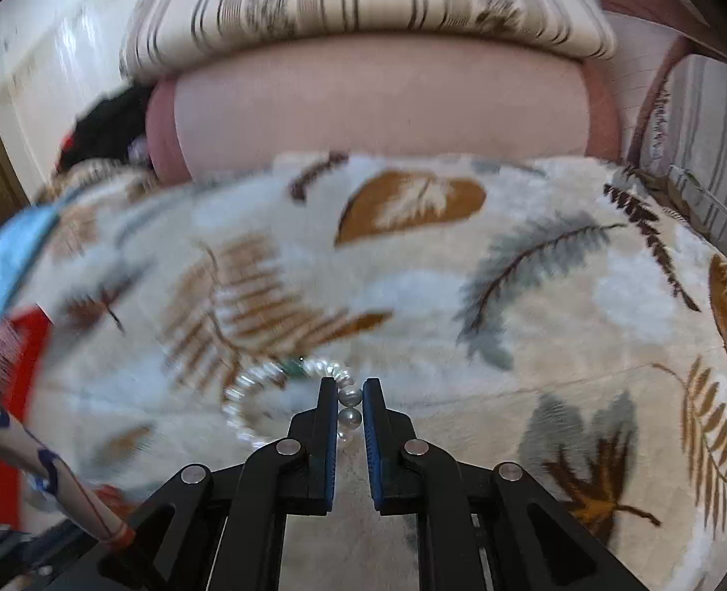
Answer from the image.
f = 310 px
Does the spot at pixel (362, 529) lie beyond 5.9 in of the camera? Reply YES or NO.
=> NO
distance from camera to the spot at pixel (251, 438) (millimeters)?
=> About 134 mm from the camera.
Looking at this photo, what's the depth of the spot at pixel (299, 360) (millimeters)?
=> It's about 166 mm away.
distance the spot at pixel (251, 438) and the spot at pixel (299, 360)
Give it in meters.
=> That's roughly 0.052 m.
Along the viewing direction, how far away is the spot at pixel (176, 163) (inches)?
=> It's about 15.3 in away.
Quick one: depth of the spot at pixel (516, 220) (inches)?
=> 9.6 in from the camera.
